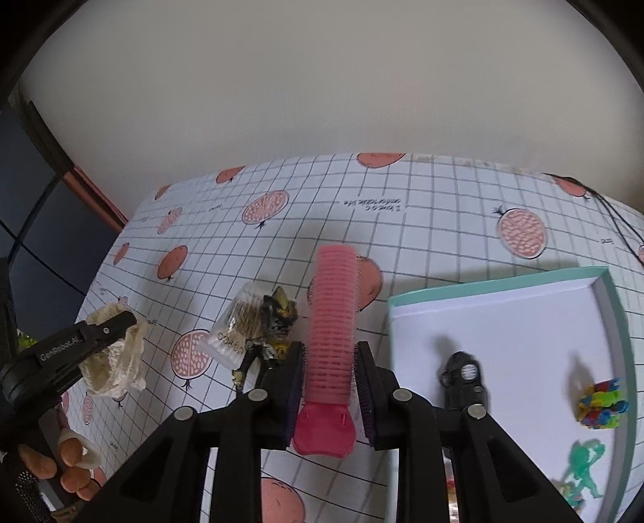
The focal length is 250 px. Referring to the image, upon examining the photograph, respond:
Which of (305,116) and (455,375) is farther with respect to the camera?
(305,116)

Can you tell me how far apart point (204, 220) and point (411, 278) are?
1.100 ft

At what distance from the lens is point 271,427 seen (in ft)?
0.222

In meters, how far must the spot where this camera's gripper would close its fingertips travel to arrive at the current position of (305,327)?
0.090

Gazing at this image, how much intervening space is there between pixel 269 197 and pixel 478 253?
0.281 m

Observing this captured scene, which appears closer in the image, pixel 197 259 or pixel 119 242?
pixel 197 259

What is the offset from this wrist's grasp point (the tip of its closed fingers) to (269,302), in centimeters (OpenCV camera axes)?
(-4.2, -2.3, 4.7)

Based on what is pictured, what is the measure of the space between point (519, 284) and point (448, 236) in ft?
0.287

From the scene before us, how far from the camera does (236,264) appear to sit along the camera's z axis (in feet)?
0.942

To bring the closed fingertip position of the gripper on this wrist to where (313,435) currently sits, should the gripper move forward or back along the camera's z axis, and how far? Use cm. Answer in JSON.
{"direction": "back", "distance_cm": 3.5}

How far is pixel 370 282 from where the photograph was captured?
0.725 ft

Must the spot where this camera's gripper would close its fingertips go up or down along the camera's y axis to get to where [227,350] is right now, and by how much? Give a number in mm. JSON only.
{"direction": "down", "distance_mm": 22}

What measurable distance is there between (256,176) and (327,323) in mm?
356

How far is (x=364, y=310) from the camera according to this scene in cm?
21.0

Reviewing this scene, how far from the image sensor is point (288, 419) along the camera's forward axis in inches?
2.86

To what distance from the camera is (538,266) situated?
0.565 ft

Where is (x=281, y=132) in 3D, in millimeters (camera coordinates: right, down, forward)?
(-79, -264, 371)

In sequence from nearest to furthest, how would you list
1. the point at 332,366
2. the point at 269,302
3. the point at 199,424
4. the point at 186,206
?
1. the point at 199,424
2. the point at 332,366
3. the point at 269,302
4. the point at 186,206

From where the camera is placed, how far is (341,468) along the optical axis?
0.485 ft

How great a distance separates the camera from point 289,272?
0.254 metres

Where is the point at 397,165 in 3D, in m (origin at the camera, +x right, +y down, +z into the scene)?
(0.093, -0.155, 0.291)

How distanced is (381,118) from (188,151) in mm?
460

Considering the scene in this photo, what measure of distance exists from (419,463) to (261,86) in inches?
18.60

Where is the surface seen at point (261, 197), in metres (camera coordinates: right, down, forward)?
(-0.096, -0.128, 0.344)

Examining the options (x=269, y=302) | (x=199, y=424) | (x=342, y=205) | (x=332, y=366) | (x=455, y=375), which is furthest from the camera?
(x=342, y=205)

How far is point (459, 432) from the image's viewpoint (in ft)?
0.200
